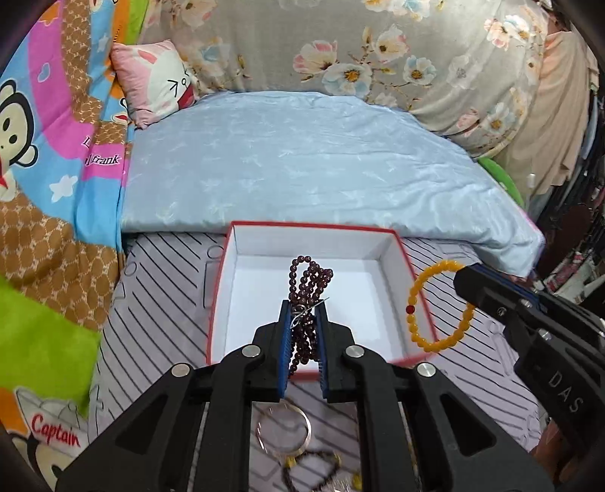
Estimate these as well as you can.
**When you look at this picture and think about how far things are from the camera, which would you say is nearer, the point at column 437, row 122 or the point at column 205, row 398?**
point at column 205, row 398

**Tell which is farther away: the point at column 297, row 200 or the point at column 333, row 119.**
point at column 333, row 119

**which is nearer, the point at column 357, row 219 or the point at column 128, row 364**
point at column 128, row 364

